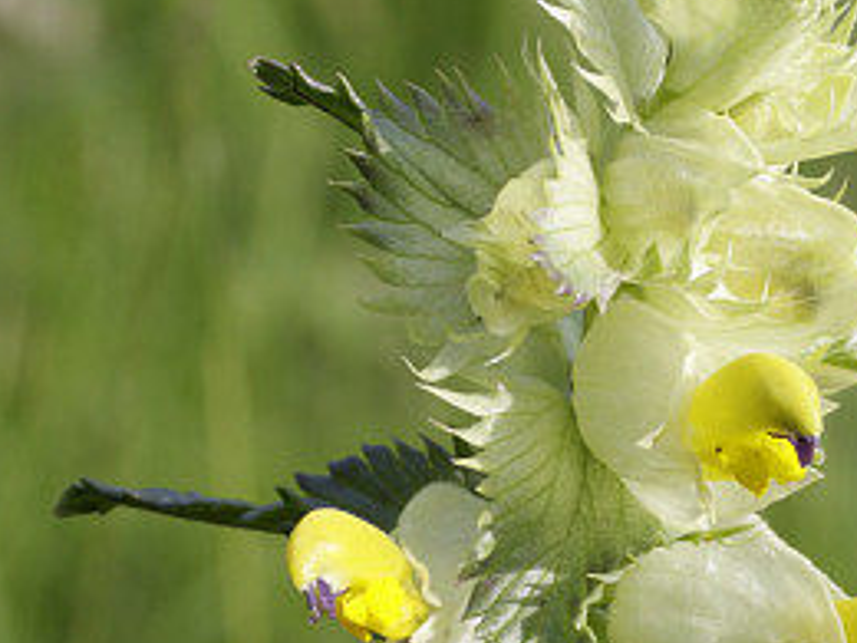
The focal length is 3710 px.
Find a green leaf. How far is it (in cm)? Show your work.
Pixel: (331, 486)
Opposite edges: (54, 512), (469, 473)
Apparent span = √((469 − 54)² + (512 − 473)²) = 417 px
Actual span ≈ 2.1 cm
Distance from the camera = focal length × actual span ÷ apparent span = 3710 × 2.1 ÷ 417 = 18.7 cm
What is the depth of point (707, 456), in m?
0.182
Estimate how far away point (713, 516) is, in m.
0.186
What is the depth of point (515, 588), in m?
0.179
